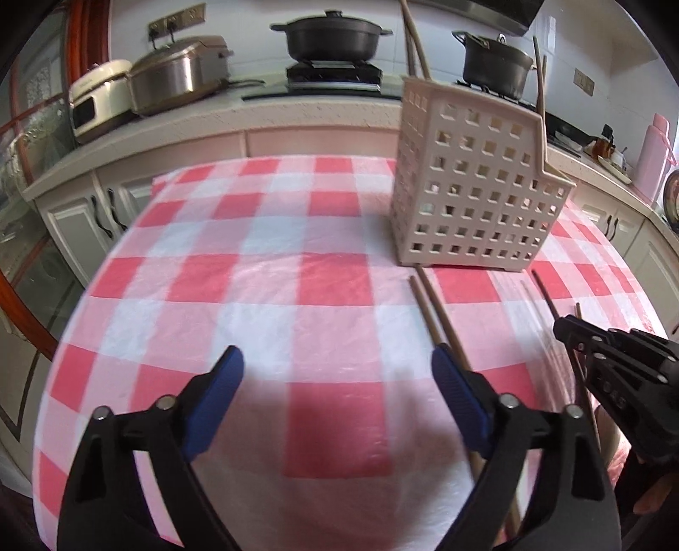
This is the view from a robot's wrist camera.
Prompt: Along the viewing direction, how far away is the surface at (x=509, y=379)? Round it.
Response: 14 cm

Prompt: Compute the depth of the surface at (x=531, y=220) in camera coordinates. Round it.
Response: 18 cm

Prompt: please estimate depth for the surface at (x=164, y=277)
Round it.
Response: 20 cm

Prompt: Looking at this photo, is the surface at (x=318, y=340) or the surface at (x=350, y=262) farther from where the picture was taken?
Response: The surface at (x=350, y=262)

Prompt: Give the depth of the surface at (x=430, y=195) relative to the camera. Round it.
Response: 17 cm

Prompt: If I drew a straight line from the surface at (x=543, y=308) to the surface at (x=350, y=262), how long would it be? Round it.
Response: 19 cm

Prompt: I'm wondering how far the surface at (x=430, y=195) is from the surface at (x=164, y=277). Round it.
Response: 23 cm

Prompt: Estimate the distance that separates the surface at (x=318, y=340) and the surface at (x=509, y=379). Round it.
Response: 14 cm

